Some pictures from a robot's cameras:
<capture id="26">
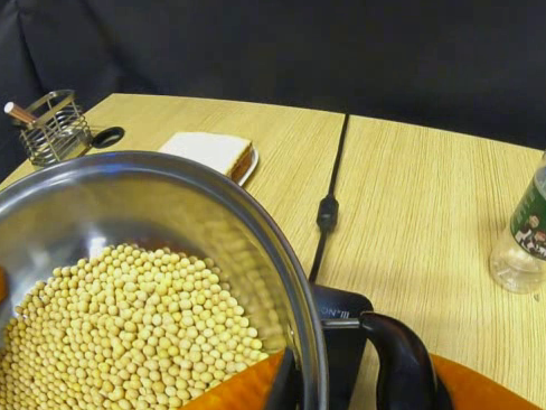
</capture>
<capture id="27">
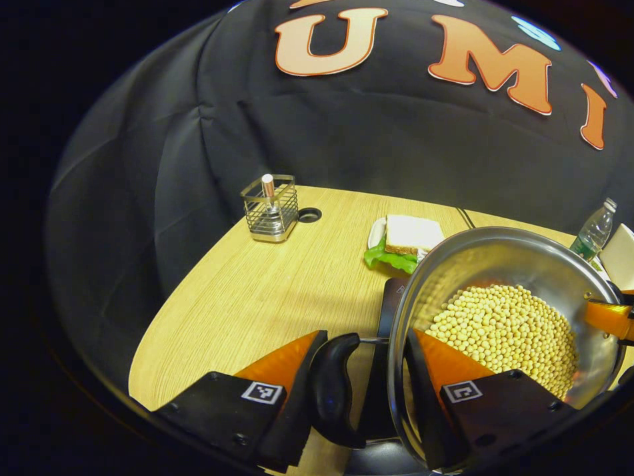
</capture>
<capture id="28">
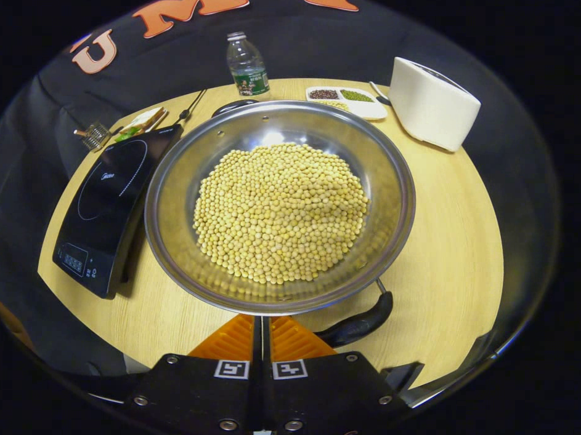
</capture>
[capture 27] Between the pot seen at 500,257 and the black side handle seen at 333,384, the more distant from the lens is the pot.
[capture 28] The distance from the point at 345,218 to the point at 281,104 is 16.6 cm.
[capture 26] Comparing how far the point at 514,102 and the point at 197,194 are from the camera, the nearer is the point at 197,194.
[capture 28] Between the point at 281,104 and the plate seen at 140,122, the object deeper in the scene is the plate seen at 140,122.
